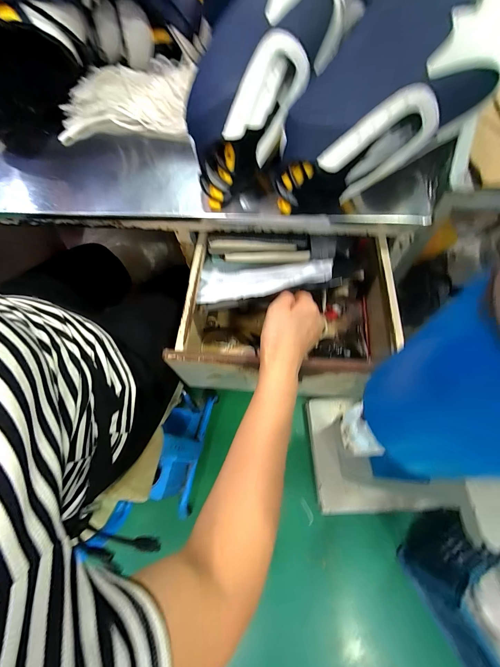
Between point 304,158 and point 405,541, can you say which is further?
point 405,541

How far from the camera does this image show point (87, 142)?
0.535 metres

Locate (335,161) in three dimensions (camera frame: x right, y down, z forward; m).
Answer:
(0.100, -0.202, 0.323)

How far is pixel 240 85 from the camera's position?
1.059 feet

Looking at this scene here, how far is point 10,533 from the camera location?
0.455 feet

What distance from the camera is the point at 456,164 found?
36.9cm

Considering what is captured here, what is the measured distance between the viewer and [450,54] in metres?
0.259

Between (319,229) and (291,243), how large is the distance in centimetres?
4.5

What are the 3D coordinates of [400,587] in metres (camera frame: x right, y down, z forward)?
(0.451, 0.764, 0.827)

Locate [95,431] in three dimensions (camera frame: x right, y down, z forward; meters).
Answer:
(-0.185, 0.117, 0.329)

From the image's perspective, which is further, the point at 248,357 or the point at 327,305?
the point at 327,305

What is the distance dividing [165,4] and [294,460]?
1148mm

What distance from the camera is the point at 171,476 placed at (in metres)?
0.757

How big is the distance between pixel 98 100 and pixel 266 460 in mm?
687

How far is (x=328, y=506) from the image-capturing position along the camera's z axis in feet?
2.856

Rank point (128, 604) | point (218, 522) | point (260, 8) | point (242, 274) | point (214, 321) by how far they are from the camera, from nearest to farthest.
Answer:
point (128, 604) → point (218, 522) → point (260, 8) → point (242, 274) → point (214, 321)

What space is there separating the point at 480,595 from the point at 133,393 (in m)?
0.940

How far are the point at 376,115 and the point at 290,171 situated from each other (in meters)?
0.104

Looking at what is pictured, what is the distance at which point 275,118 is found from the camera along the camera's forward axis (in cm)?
35.0

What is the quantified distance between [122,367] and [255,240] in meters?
0.274

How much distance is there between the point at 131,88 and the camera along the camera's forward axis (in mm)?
511

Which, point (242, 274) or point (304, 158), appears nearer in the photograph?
point (304, 158)

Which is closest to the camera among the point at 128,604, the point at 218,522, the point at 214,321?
the point at 128,604
